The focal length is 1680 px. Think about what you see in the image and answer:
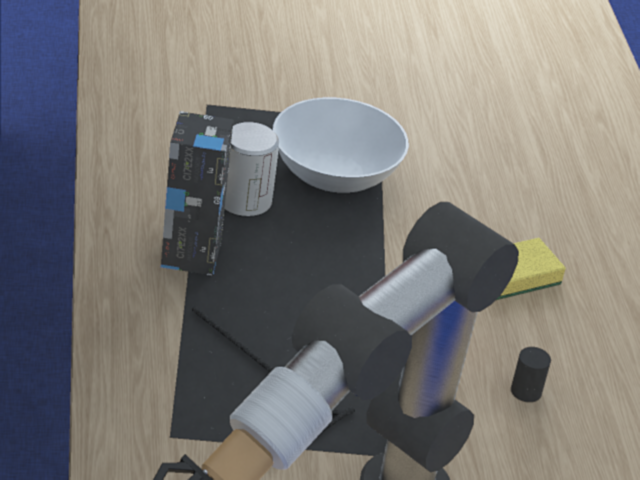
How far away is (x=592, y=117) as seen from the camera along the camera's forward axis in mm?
2572

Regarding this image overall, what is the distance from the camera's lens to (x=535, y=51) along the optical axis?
2.705m

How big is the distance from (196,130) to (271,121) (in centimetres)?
39.9

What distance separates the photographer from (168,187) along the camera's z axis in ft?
6.860

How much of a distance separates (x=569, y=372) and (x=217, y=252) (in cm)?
47.9

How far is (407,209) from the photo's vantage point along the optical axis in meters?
2.333

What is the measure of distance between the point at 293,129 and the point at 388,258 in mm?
268

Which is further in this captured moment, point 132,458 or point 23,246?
point 23,246

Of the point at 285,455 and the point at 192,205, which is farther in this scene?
the point at 192,205

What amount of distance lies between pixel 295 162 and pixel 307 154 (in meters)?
0.116

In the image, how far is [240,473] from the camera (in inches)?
61.18

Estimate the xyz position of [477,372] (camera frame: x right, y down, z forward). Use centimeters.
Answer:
(19.6, 16.5, 208.6)

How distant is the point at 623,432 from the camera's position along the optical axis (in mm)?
2032

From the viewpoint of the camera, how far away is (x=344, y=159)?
2.401 metres

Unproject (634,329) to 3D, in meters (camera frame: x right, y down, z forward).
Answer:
(0.410, 0.117, 2.187)

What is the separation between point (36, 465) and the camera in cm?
275.3

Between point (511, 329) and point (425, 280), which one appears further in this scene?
point (511, 329)
